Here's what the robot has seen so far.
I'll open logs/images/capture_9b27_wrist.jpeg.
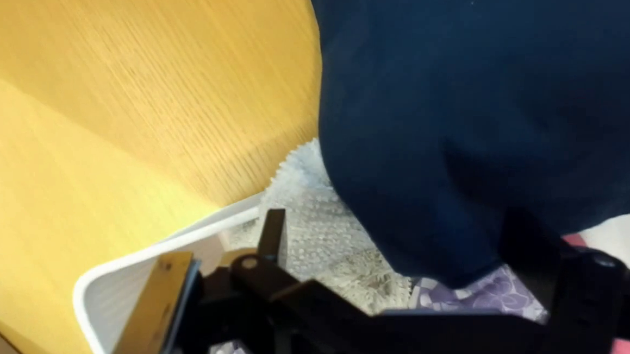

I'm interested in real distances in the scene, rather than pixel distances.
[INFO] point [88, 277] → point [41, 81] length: 11.0 inches
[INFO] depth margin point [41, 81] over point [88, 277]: 7.1 inches
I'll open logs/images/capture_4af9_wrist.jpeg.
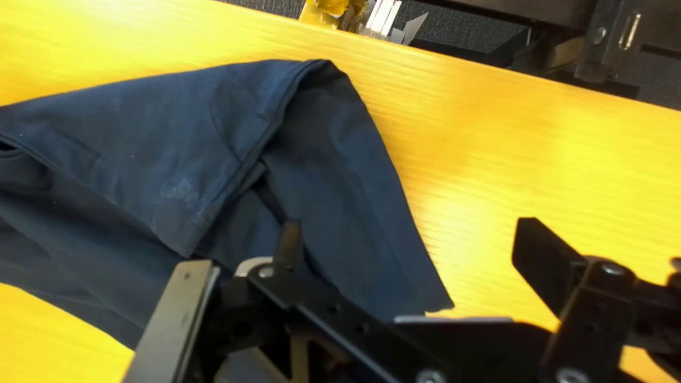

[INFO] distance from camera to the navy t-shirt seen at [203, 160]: 9.4 inches
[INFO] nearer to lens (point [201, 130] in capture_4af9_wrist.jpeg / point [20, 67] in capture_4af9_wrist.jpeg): point [201, 130] in capture_4af9_wrist.jpeg
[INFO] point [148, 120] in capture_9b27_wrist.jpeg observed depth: 15.3 inches
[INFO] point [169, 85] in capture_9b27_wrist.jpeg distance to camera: 14.9 inches
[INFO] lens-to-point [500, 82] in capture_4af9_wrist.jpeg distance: 10.1 inches
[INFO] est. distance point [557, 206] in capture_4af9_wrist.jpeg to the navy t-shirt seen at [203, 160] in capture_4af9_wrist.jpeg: 9.2 inches
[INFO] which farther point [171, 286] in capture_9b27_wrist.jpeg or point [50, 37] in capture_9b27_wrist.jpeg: point [50, 37] in capture_9b27_wrist.jpeg
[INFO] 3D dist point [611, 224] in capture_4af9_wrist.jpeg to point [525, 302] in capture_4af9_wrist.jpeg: 3.0 inches
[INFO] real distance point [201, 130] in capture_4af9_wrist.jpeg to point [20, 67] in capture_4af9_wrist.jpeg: 6.3 inches
